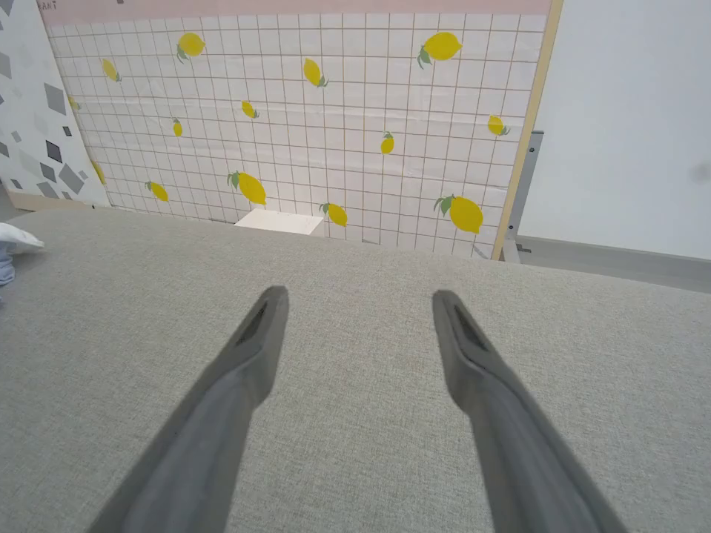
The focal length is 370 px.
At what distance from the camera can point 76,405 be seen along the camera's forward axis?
0.25 meters

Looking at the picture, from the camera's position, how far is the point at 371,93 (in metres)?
0.81

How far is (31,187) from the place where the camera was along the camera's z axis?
4.247 feet

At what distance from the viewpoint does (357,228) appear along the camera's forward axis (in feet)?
3.31

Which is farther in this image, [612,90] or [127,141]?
[127,141]

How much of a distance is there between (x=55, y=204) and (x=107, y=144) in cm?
44.4

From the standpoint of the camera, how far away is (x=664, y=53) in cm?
77.8

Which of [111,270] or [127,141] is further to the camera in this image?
[127,141]

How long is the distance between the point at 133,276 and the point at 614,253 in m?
1.17

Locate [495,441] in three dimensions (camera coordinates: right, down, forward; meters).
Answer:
(0.026, 0.033, 0.068)

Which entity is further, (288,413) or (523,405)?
(288,413)

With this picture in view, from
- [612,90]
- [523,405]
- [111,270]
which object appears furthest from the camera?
[612,90]

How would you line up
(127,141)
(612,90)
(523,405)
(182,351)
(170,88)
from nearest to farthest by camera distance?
(523,405) → (182,351) → (612,90) → (170,88) → (127,141)

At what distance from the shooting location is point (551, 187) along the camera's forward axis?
0.99m

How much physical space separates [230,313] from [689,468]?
1.135ft

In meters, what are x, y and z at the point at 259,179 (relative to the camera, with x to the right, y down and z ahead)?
(-0.268, -0.244, 1.013)

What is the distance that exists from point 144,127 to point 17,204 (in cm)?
84.5

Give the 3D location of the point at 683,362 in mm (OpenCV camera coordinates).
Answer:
(267, 78, 294)

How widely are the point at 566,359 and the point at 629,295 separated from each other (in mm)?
150

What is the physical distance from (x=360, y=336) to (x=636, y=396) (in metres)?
0.21

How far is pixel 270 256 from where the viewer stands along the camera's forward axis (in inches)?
16.48

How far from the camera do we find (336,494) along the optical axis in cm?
20.6

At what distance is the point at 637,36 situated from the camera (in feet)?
2.54
